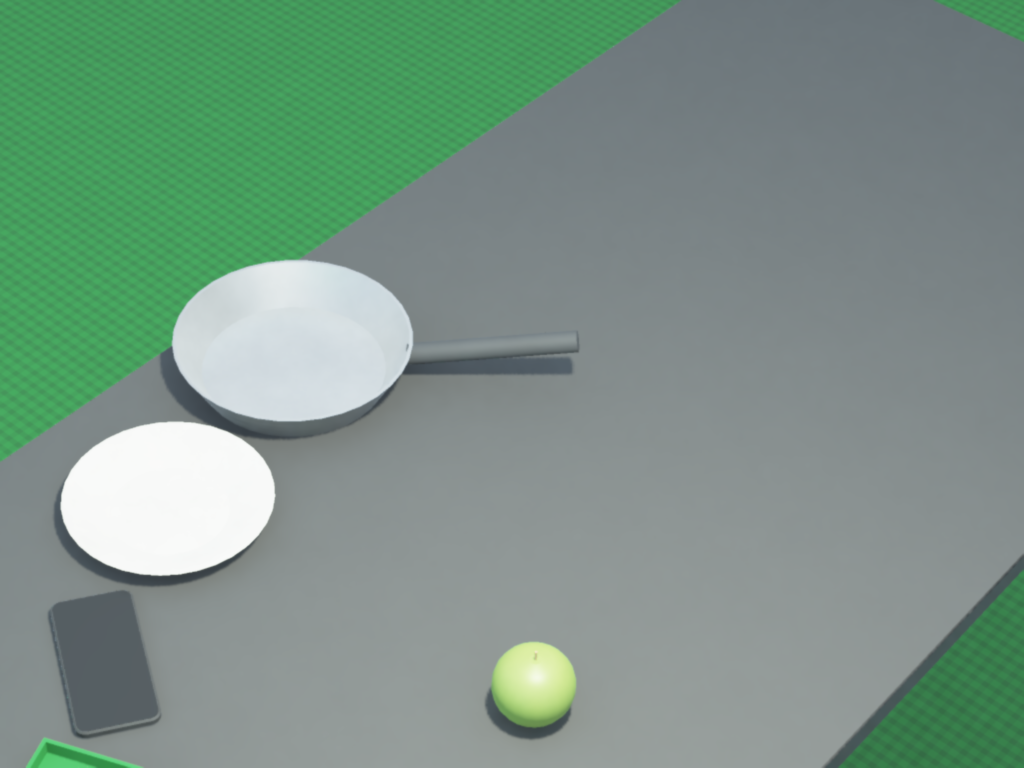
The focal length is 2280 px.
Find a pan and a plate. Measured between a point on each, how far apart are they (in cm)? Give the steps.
Pan: at (313, 346), depth ≈ 233.5 cm
Plate: at (167, 498), depth ≈ 217.1 cm
Offset across the image ≈ 19.3 cm
Depth offset = 233.5 - 217.1 = 16.4 cm
Total distance = sqrt(offset across the image^2 + depth offset^2) = sqrt(19.3^2 + 16.4^2) = 25.3 cm
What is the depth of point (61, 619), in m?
2.05
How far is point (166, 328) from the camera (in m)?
3.63
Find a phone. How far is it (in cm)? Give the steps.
Location: (105, 664)
Edges: (62, 672), (147, 654)
Size in the image = sqrt((147 - 62)^2 + (672 - 654)^2) = 87 px
Physical size ≈ 7.6 cm
Depth = focal length * physical size / size in the image = 2280 * 7.6 / 87 = 199.2 cm
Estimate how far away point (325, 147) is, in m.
3.99
